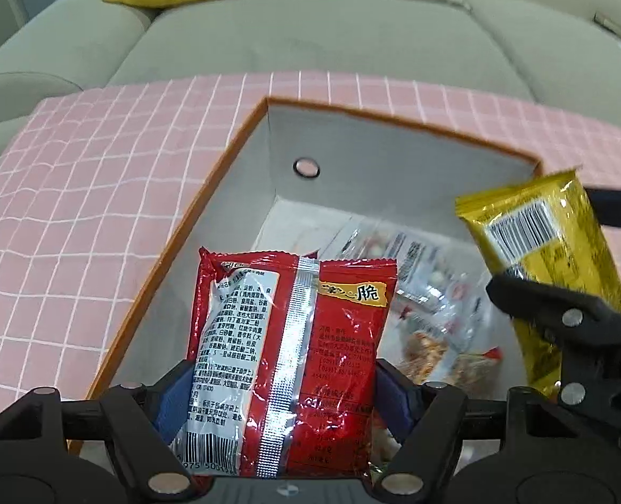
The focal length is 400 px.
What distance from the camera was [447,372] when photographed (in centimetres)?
21.6

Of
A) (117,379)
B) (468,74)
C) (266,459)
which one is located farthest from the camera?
(468,74)

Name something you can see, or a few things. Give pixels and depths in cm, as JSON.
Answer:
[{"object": "open orange box", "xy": [392, 168], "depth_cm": 29.6}, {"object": "yellow packet", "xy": [546, 248], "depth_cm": 13.2}, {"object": "pink checked cloth", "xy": [62, 216], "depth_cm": 35.0}, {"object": "red snack packet", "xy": [291, 344], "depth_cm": 13.1}, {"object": "green sofa", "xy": [338, 25], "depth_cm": 59.3}]

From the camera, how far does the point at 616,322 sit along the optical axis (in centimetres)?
8.2

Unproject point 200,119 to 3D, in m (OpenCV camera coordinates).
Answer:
(-0.127, -0.158, 0.437)

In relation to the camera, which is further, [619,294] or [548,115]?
[548,115]

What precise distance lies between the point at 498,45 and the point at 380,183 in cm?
56.2

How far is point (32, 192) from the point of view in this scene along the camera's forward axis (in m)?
0.373

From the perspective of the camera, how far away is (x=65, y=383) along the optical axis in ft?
0.824

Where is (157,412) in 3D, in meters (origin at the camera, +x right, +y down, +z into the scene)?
(-0.041, 0.043, 0.094)

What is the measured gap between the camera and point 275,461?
11.5cm

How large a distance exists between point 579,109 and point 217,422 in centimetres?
67.5

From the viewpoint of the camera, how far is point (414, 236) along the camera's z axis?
335mm

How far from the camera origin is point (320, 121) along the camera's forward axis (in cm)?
27.9

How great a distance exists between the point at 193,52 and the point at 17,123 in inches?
12.60

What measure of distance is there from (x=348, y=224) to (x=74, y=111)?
0.428 meters

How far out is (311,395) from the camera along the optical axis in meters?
0.124

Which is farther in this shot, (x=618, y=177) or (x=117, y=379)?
(x=618, y=177)
